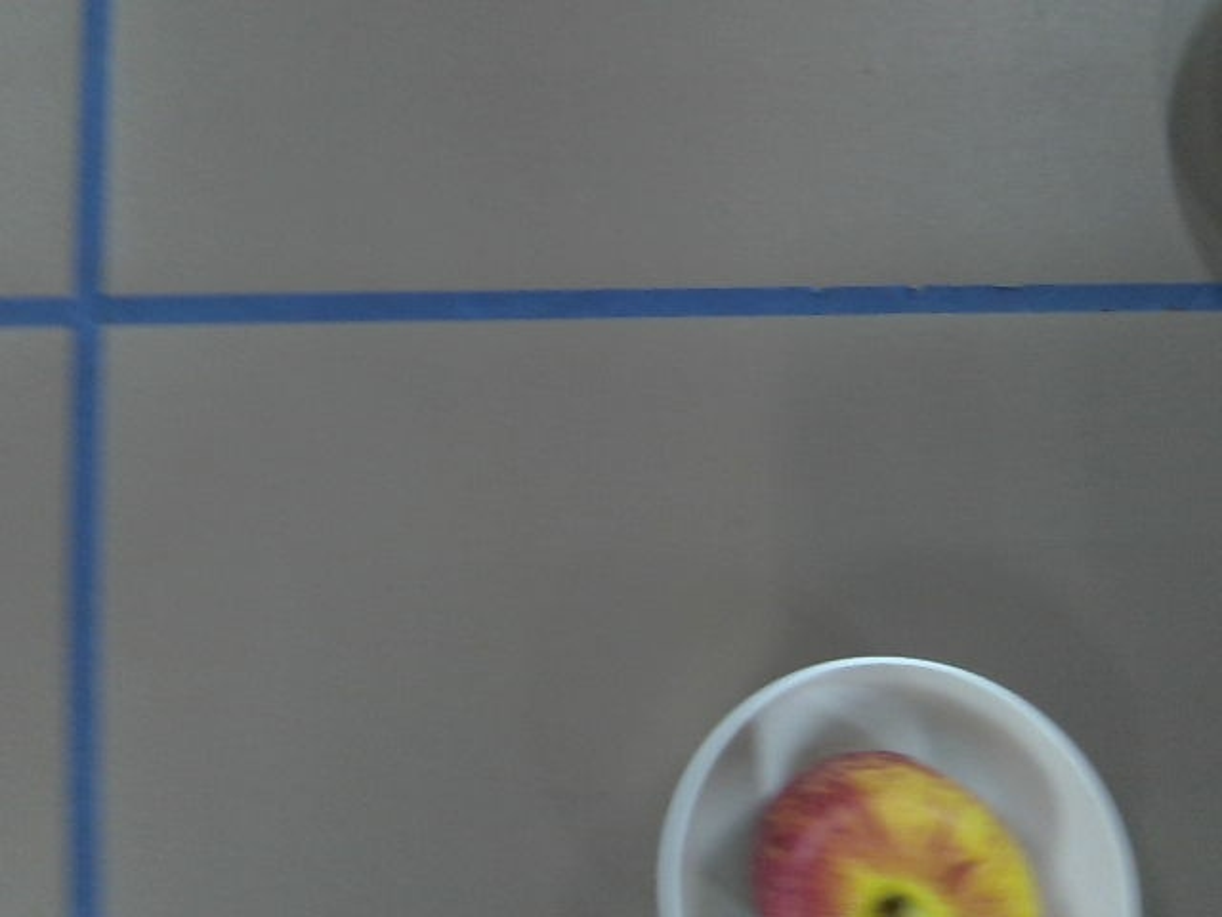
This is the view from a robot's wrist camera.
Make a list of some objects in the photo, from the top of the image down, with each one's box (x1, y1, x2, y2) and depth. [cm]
- white bowl: [657, 657, 1140, 917]; 26.8 cm
- red and yellow apple: [754, 751, 1041, 917]; 25.1 cm

